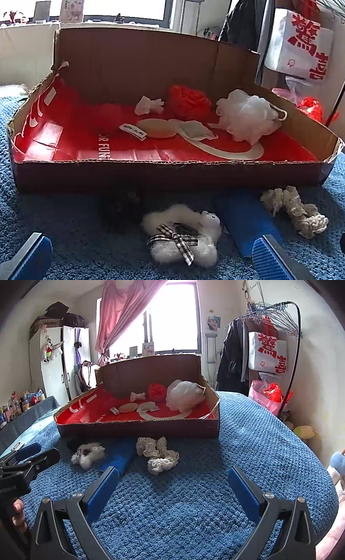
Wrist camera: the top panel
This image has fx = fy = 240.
Query: Now determine: the blue block at pixel <246, 219> or the checked bow at pixel <183, 240>, which is farther from the camera? Tell me briefly.
Result: The blue block, I'd say.
Query: Now determine: the red puff at pixel <188, 100> or the cardboard box at pixel <169, 173>, which is farther from the camera? Tell me briefly.
Result: The red puff, I'd say.
Query: Now determine: the tan sponge at pixel <157, 128> or pixel <135, 34>, which is farther from the camera? Tell me briefly.
Result: Pixel <135, 34>, I'd say.
Query: Now determine: pixel <329, 244> or pixel <59, 5>, which is farther from the camera? Tell me briefly.
Result: Pixel <59, 5>, I'd say.
Query: Now determine: pixel <2, 59> or pixel <131, 277>, which is farther from the camera? Tell me briefly.
Result: Pixel <2, 59>, I'd say.
Query: Now determine: pixel <148, 278> or pixel <29, 74>, which is farther from the camera? Tell me briefly.
Result: Pixel <29, 74>, I'd say.
